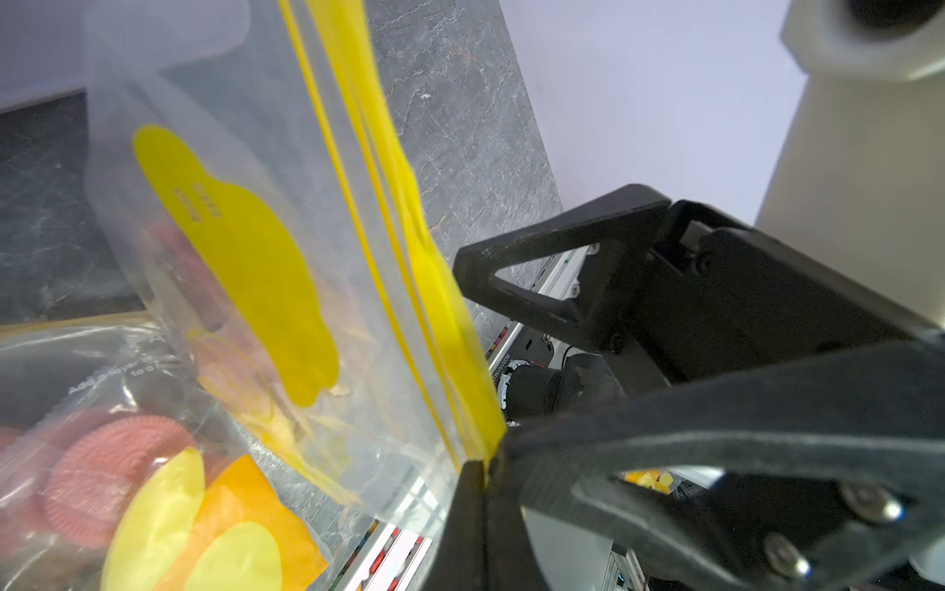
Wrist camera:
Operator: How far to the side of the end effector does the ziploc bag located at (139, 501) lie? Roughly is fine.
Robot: Estimate: 13 cm to the left.
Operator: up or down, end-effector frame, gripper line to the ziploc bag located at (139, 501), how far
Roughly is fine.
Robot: Just 4 cm down.
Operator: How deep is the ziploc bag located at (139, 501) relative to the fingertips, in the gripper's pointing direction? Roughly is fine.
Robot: 2 cm more.
